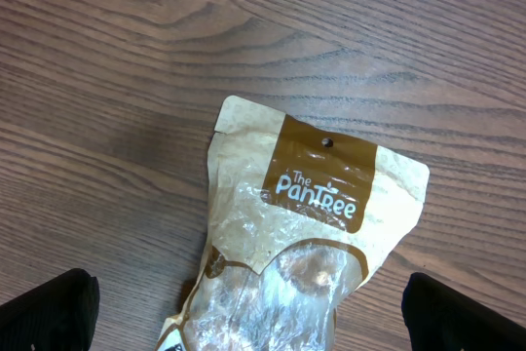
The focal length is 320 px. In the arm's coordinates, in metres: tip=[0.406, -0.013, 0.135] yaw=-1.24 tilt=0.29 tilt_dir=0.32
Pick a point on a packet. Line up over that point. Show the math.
Packet: at (318, 194)
Spot straight below the gripper: (243, 198)
Offset right in the picture ≈ 0.049 m
Offset up in the picture ≈ 0.003 m
Picture right, in the arm's axes = (cos(yaw), sin(yaw)) = (cos(-1.24), sin(-1.24)) = (0.325, -0.946)
Picture up, in the arm's axes = (-sin(yaw), cos(yaw)) = (0.946, 0.325)
Move = offset right · picture right + offset up · picture up = 0.049 · (0.325, -0.946) + 0.003 · (0.946, 0.325) = (0.019, -0.045) m
Target = tip + move = (0.406, -0.013) + (0.019, -0.045) = (0.425, -0.058) m
Distance to move = √(0.019² + (-0.045)²) = 0.049 m
Lined up to begin with (within 0.02 m)? 0.049 ≥ 0.02, so no
